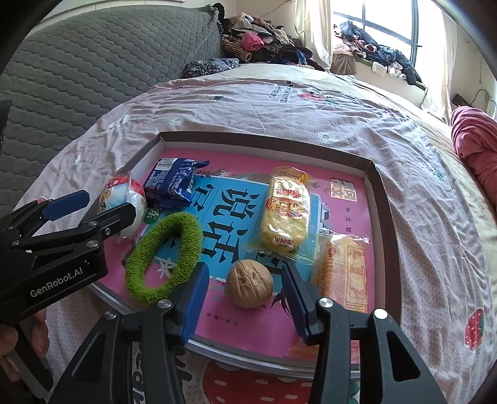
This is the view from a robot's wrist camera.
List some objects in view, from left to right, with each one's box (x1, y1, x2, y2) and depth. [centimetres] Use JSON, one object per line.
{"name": "shallow rectangular box", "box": [90, 132, 401, 379], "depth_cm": 11.5}
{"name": "green fuzzy ring", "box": [125, 212, 202, 305], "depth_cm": 15.1}
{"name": "blue snack packet", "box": [144, 158, 210, 208], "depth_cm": 18.3}
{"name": "wrapped bread snack", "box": [260, 167, 310, 253], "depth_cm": 14.5}
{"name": "wrapped bread snack", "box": [286, 234, 369, 363], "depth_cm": 11.4}

